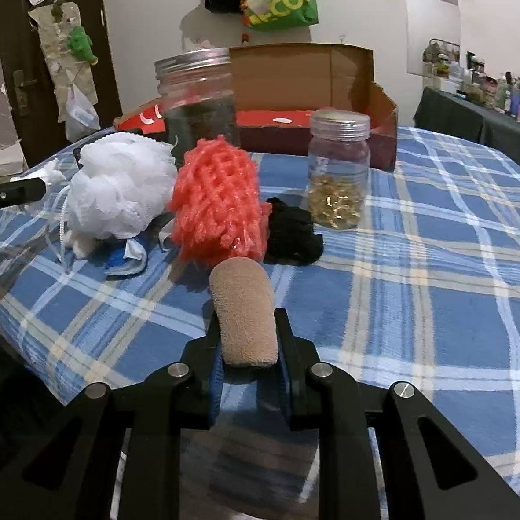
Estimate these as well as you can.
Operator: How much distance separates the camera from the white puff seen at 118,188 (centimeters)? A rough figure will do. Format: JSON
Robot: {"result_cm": 15}
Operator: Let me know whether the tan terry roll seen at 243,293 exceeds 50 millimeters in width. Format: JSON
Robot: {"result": false}
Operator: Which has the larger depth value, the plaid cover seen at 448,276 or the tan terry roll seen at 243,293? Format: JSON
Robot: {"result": "plaid cover"}
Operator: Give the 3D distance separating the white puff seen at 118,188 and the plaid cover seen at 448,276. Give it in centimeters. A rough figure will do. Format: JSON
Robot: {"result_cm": 21}
